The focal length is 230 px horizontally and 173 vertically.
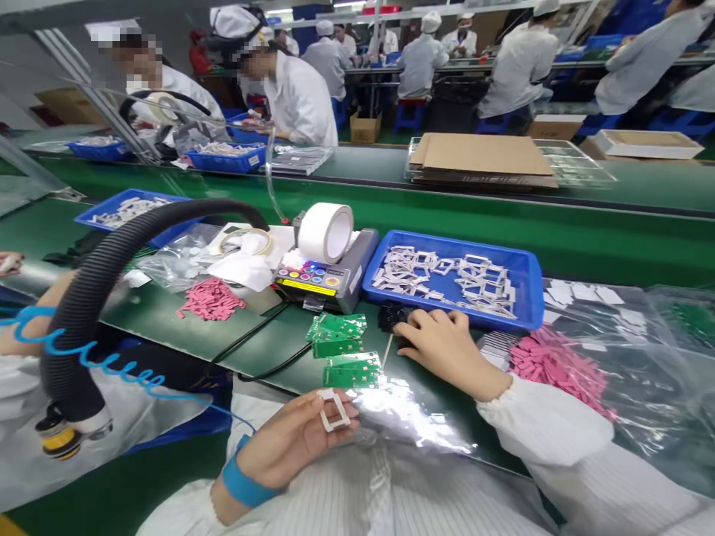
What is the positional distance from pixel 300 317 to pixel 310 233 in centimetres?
26.3

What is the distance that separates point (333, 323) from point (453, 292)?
0.741 ft

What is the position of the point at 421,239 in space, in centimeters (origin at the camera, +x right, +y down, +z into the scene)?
(11.8, -7.2, 45.3)

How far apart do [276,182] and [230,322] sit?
0.692m

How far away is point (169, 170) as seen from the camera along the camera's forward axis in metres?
0.908

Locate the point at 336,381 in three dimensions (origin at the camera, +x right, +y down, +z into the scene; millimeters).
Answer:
(-31, 214, 334)

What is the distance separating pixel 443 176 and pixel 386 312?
0.577 metres

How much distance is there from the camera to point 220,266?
1.038ft

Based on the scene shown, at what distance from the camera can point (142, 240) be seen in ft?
0.666

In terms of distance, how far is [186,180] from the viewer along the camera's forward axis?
107.8 centimetres

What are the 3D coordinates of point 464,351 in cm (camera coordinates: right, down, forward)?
(12.2, 12.8, 28.7)

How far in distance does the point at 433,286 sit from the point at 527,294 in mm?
134

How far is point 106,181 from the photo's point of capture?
1.299 metres

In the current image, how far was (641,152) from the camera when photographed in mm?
1462

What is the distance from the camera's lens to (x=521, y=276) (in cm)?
41.7

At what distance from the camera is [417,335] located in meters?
0.304

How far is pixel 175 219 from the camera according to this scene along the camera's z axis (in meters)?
0.235

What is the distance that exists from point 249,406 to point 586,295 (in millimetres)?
650
